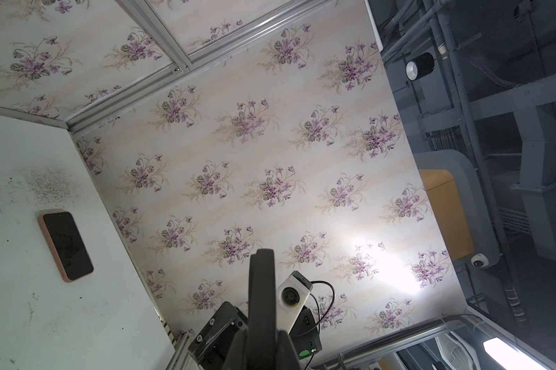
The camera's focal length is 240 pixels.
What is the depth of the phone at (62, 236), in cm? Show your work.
Actual size ≈ 14.8 cm
Edges: (52, 212), (79, 277)
Size in the image = sqrt((79 - 52)^2 + (277 - 212)^2) = 70 px
Distance = focal length * actual size / size in the image = 240 * 14.8 / 70 = 50.7 cm
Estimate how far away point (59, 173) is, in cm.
59.4
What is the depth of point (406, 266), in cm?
80.1
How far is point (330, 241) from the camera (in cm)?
80.1
